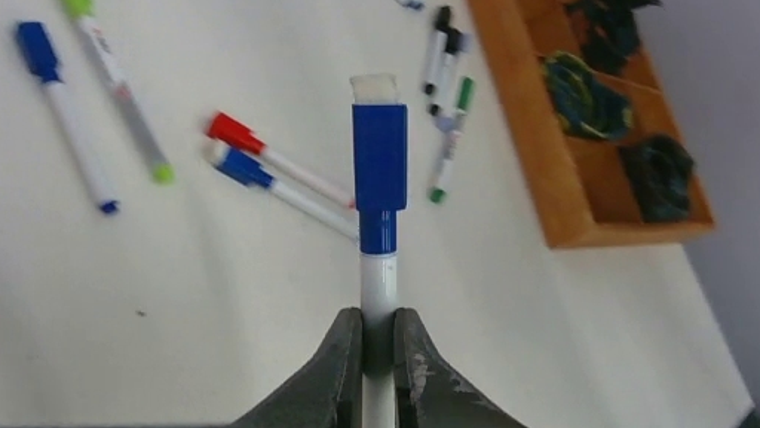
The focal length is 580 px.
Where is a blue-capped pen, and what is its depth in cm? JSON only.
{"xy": [33, 42], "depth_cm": 28.6}
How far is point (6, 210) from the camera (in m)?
0.262
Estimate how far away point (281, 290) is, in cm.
33.6
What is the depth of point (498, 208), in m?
0.490
